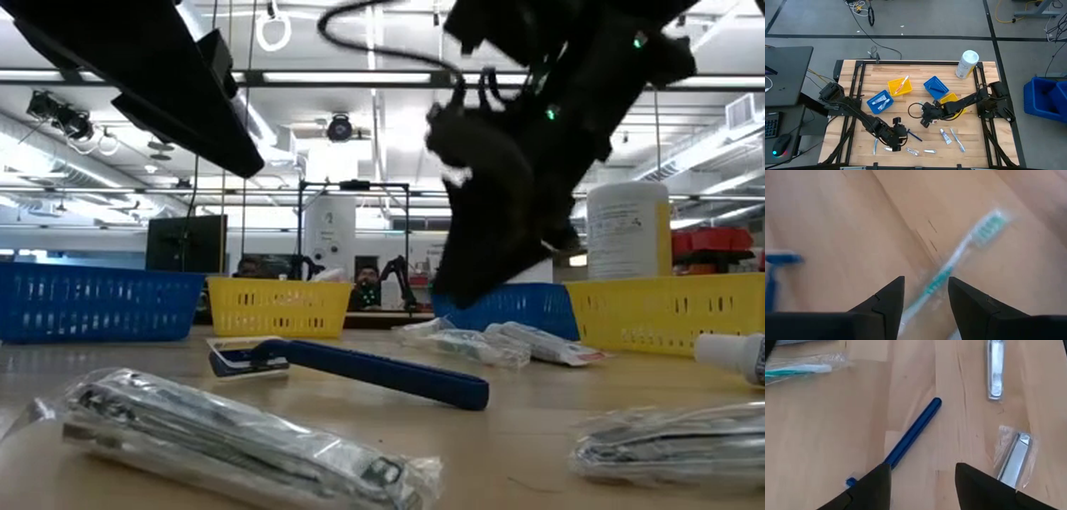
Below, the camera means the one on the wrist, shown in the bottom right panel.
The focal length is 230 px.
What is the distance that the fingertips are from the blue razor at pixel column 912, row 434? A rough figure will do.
4 in.
